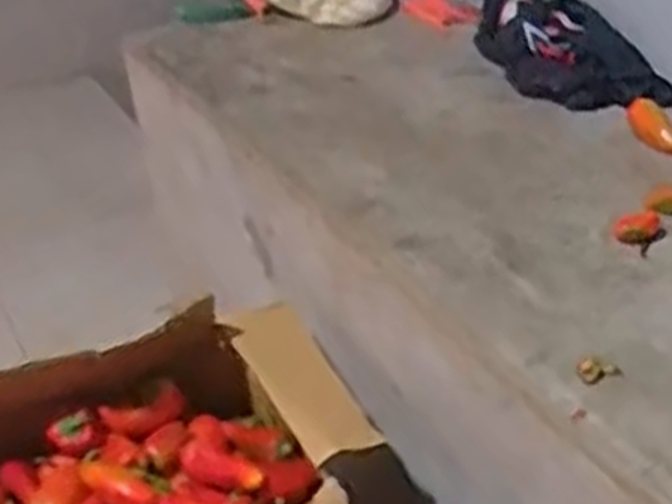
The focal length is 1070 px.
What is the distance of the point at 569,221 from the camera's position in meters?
1.00

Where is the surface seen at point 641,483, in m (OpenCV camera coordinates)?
(0.212, 0.161, 0.734)

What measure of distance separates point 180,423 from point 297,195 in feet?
0.85

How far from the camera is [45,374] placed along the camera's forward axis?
1035 mm

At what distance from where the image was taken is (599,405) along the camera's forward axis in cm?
79.1

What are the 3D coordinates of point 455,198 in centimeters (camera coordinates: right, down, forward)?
(11.4, -5.1, 102.4)

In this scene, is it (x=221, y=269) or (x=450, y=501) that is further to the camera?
(x=221, y=269)

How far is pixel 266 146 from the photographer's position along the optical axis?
3.693 feet

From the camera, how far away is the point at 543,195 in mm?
1017

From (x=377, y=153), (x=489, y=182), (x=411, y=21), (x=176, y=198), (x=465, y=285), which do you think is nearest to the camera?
(x=465, y=285)

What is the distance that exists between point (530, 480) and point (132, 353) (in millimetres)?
415

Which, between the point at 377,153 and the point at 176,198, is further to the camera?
the point at 176,198

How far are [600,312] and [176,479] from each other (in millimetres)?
459

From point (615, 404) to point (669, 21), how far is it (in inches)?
21.34

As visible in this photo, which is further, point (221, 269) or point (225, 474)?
point (221, 269)

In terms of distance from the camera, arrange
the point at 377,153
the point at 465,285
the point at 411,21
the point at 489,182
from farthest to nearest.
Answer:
the point at 411,21, the point at 377,153, the point at 489,182, the point at 465,285

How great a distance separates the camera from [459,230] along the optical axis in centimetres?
100.8

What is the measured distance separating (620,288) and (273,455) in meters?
0.39

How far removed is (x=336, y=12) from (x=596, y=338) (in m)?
0.75

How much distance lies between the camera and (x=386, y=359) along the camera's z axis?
1.05m

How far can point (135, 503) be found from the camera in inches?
39.08

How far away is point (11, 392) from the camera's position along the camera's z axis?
1038mm

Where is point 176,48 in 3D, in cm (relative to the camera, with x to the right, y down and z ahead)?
(-21.9, -27.9, 149.4)
